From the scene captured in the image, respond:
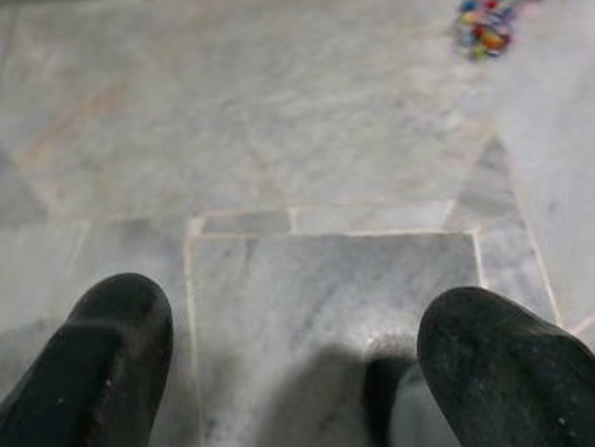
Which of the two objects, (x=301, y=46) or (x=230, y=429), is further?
(x=301, y=46)

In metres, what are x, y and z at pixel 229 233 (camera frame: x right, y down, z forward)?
(-0.080, 0.012, 0.676)

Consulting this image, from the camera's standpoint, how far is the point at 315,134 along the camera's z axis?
70.0 centimetres

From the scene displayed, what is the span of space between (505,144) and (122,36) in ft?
1.584

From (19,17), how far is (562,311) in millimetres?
755

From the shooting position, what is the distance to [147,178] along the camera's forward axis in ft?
2.282

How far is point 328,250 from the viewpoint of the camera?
0.668 meters

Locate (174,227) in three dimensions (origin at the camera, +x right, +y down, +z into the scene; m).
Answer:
(-0.145, 0.005, 0.680)

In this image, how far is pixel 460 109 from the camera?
0.702 meters

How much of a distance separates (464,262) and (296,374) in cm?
22.4

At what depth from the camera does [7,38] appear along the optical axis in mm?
751

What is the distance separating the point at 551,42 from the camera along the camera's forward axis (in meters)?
0.717

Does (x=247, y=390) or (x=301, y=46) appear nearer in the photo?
(x=247, y=390)

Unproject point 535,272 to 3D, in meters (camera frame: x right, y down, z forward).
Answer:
(0.260, 0.054, 0.659)

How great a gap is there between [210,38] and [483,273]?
43.1 cm

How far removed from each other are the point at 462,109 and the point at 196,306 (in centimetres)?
38.3

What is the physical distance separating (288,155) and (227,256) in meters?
0.138

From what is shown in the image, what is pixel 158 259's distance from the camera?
0.672m

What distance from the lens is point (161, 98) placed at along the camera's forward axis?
2.359 feet

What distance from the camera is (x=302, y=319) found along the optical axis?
2.133 feet
